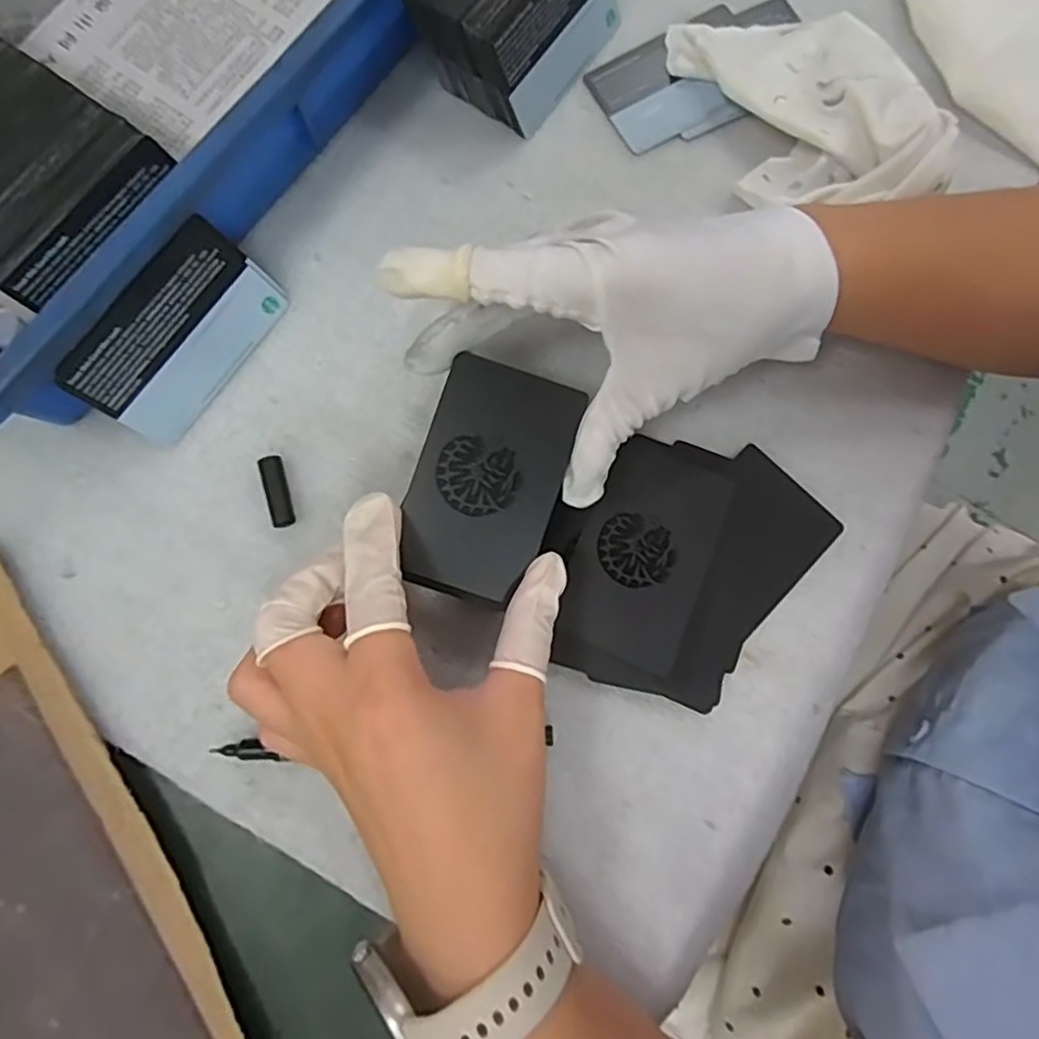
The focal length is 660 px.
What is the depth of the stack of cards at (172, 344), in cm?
28.2
